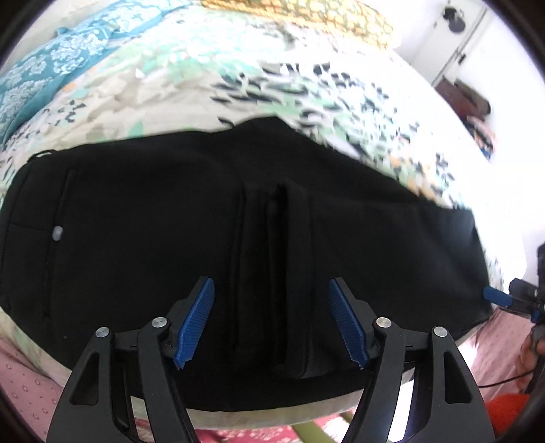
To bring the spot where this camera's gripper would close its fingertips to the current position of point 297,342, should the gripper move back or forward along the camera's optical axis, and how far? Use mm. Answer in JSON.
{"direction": "back", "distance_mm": 25}

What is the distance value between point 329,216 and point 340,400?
0.149 meters

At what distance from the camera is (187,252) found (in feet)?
0.430

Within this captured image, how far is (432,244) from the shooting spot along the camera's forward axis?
176 millimetres

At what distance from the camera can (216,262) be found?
0.437ft

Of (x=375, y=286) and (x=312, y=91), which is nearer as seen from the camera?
(x=375, y=286)

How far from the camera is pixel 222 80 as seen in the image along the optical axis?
281 mm

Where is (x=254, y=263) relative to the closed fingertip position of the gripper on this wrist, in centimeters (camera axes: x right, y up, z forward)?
(-0.9, 1.1, 0.4)

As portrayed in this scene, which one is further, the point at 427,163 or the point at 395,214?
the point at 427,163

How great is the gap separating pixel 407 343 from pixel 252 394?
94mm

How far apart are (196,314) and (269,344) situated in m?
0.052

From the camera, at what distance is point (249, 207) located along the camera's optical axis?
15.2 centimetres

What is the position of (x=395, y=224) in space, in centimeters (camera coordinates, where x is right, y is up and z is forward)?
(11.8, 0.1, 17.3)

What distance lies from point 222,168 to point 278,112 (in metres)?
0.152

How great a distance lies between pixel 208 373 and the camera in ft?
0.322

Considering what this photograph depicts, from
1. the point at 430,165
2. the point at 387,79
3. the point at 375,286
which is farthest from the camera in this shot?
the point at 387,79

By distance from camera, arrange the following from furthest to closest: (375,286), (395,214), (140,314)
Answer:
(395,214)
(375,286)
(140,314)

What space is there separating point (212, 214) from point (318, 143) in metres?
0.131

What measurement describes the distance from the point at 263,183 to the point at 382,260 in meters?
0.118

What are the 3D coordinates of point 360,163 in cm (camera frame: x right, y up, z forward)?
(9.6, 6.6, 20.1)

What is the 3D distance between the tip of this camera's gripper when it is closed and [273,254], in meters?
0.018

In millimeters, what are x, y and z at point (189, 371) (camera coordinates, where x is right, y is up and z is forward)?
(-47, -86, 95)

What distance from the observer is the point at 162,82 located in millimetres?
252

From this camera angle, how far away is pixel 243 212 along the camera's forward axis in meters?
0.151

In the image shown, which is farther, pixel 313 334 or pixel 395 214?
pixel 395 214

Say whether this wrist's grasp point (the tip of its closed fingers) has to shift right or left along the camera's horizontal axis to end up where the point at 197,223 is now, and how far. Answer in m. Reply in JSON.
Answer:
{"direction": "left", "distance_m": 0.051}

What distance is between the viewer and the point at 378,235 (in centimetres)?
16.3
